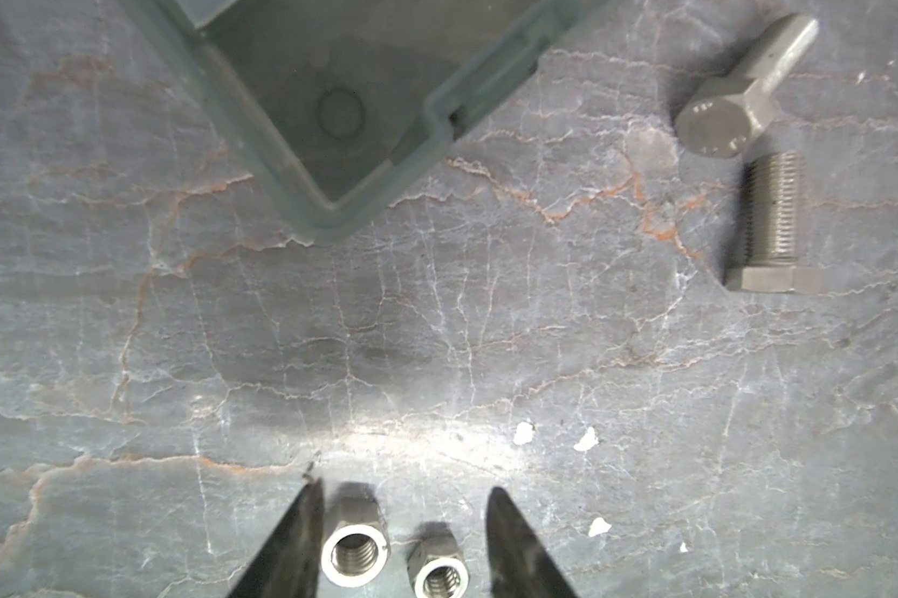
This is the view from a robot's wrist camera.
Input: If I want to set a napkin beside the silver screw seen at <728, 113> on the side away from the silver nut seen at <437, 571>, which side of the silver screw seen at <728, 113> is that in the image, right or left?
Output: Right
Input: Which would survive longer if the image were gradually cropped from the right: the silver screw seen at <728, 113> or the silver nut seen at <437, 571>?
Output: The silver nut
